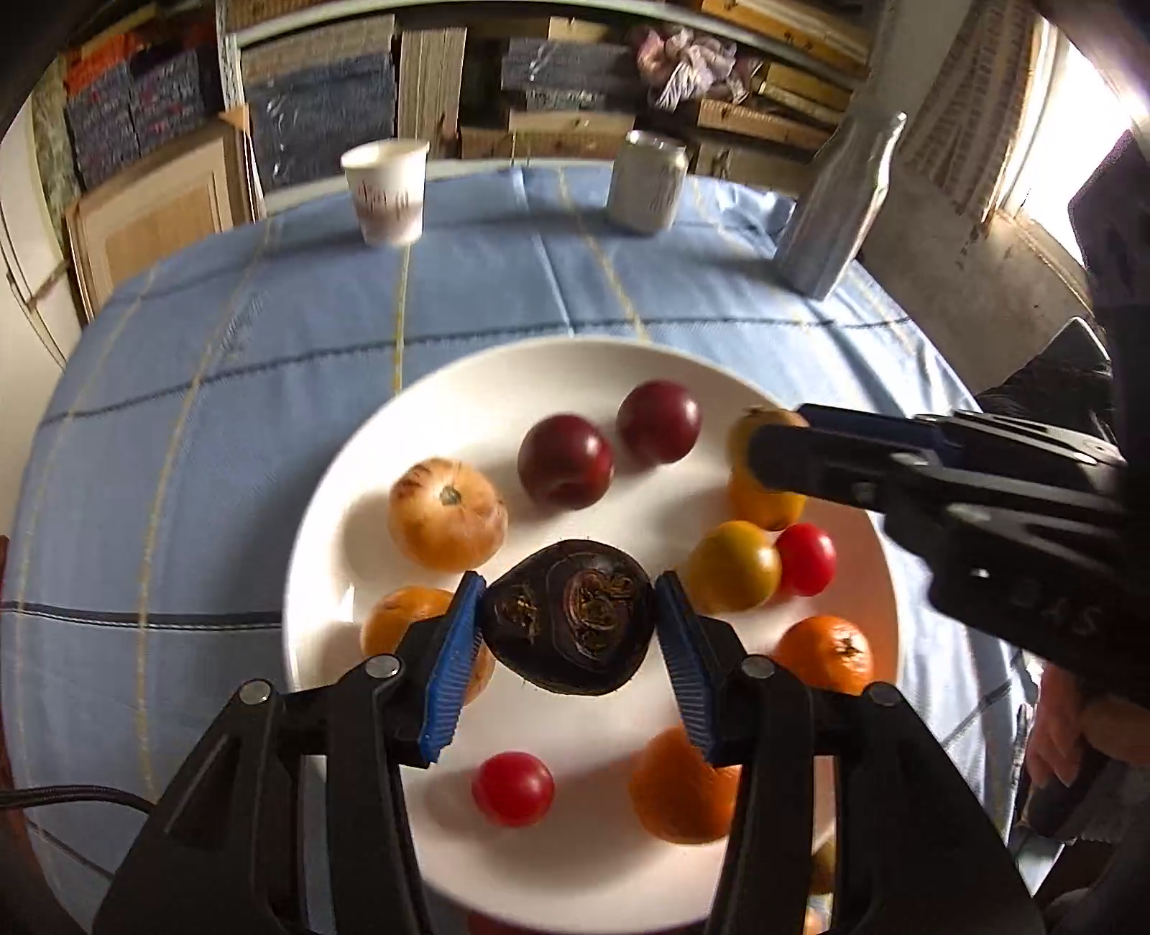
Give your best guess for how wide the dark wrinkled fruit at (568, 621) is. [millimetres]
Looks like 43 millimetres.
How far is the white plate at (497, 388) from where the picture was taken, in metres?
0.203 metres, roughly.
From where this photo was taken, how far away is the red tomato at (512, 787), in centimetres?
11.1 centimetres, roughly.
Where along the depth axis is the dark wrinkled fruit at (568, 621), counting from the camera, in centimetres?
It's about 10.2 centimetres away.
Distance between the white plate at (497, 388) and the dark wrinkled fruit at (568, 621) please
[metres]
I'd say 0.130 metres.
